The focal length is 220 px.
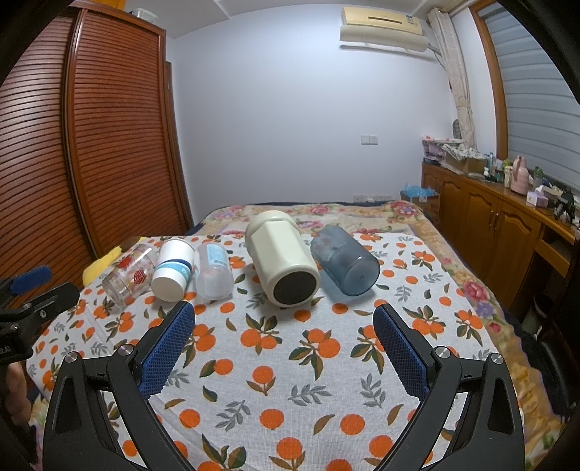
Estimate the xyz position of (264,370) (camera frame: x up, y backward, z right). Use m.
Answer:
(-0.131, -0.198, -0.020)

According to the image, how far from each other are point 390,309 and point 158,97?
4.957 ft

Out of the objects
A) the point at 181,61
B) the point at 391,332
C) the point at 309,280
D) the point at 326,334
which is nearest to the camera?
the point at 391,332

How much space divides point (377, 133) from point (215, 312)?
2.193 metres

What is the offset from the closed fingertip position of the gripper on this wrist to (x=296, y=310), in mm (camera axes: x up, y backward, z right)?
(-53, -146, 15)

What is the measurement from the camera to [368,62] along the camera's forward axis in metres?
1.528

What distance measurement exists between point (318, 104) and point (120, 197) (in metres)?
1.826

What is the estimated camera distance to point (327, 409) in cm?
15.2

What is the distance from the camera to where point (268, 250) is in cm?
28.3

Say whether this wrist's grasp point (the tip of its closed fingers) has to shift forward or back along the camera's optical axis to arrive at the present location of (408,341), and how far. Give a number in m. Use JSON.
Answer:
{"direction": "back", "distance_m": 0.055}

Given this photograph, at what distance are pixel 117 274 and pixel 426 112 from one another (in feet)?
8.506

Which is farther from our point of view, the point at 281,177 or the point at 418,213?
the point at 281,177

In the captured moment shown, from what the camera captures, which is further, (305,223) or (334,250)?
(305,223)

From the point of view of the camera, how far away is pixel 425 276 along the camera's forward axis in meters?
0.303

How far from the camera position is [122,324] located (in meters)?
0.247

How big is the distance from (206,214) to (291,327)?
2.410 m

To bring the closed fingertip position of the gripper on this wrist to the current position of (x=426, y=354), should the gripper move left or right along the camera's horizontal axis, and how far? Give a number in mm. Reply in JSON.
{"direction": "right", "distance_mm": 53}

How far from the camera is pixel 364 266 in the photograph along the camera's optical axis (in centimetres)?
26.6

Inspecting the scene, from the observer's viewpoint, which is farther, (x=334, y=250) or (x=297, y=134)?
(x=297, y=134)

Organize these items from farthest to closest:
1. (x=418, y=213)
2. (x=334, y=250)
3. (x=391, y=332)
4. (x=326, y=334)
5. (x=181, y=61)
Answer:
(x=181, y=61), (x=418, y=213), (x=334, y=250), (x=326, y=334), (x=391, y=332)

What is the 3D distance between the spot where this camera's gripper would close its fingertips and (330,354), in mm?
125

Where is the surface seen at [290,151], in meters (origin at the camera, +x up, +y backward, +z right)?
(0.860, -2.052, 0.067)

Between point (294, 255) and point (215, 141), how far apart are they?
7.207ft

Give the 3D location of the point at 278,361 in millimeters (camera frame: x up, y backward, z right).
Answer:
(-125, -208, -6)

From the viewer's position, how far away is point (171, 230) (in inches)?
49.26

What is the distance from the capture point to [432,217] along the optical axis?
1.630 metres

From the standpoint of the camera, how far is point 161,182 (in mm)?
1135
